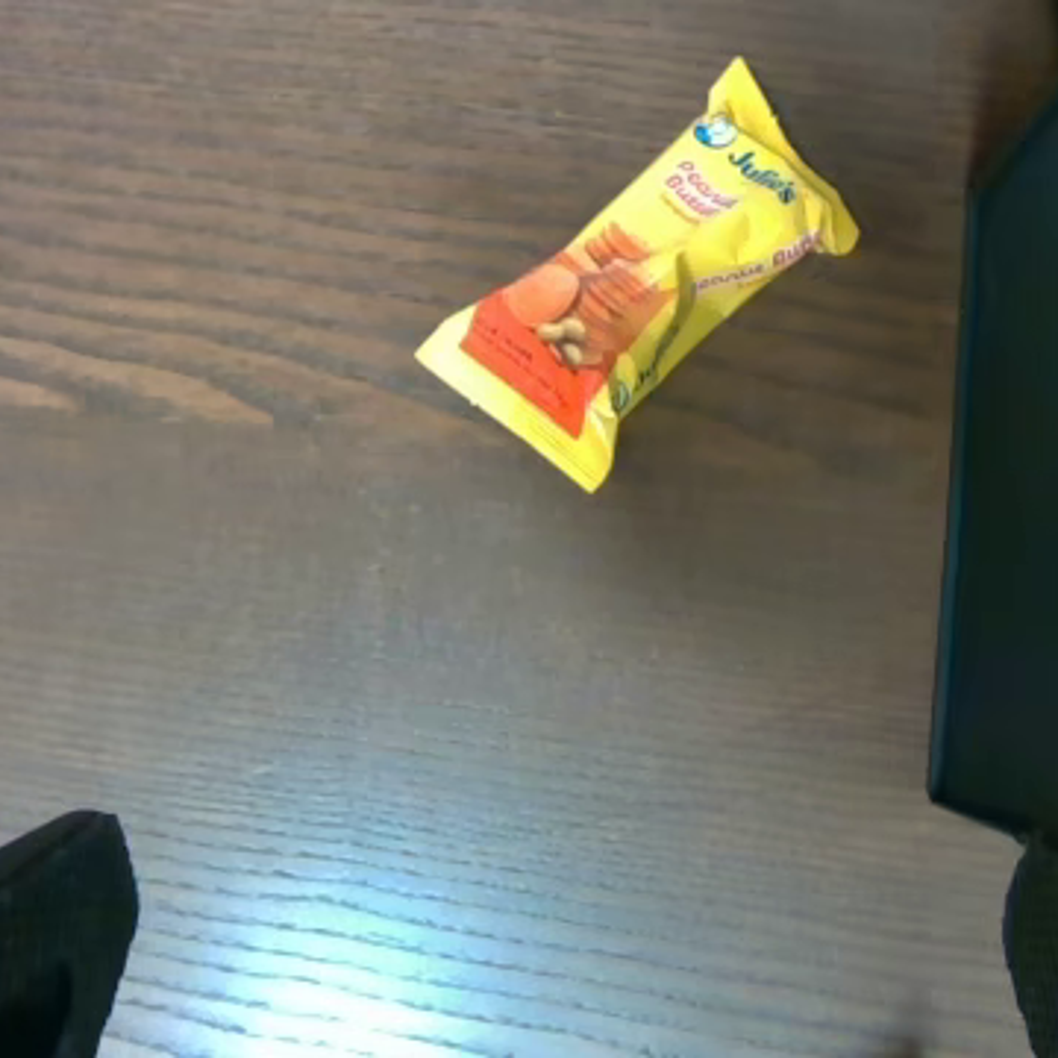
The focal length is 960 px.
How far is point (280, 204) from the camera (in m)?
0.292
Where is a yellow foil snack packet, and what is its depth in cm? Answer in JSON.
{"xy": [565, 348], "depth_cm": 25.4}
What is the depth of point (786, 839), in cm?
26.1
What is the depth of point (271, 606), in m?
0.274
